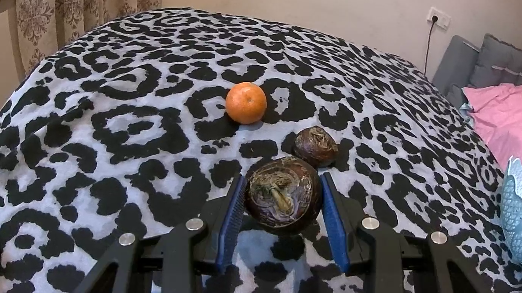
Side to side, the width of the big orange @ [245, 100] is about 3.9 centimetres.
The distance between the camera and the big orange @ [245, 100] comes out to 21.1 centimetres.
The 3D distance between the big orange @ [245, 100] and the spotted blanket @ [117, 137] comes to 12.4 centimetres.
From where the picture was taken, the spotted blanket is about 16.6 centimetres away.
